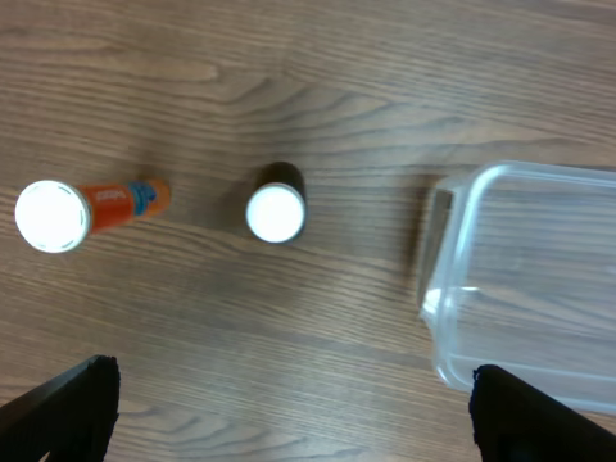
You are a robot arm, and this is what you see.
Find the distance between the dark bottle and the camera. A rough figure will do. The dark bottle appears at a camera distance of 21 centimeters.
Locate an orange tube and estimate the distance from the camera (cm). (75,211), 19 centimeters
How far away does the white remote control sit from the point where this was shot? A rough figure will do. I can't answer that: there isn't a white remote control in the photo.
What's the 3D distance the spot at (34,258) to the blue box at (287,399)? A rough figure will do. The camera can't see the blue box from here.
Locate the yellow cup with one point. I don't see a yellow cup.
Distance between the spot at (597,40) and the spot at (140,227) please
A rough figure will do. The 3D distance between the spot at (597,40) and the spot at (140,227) comes to 37 centimeters.
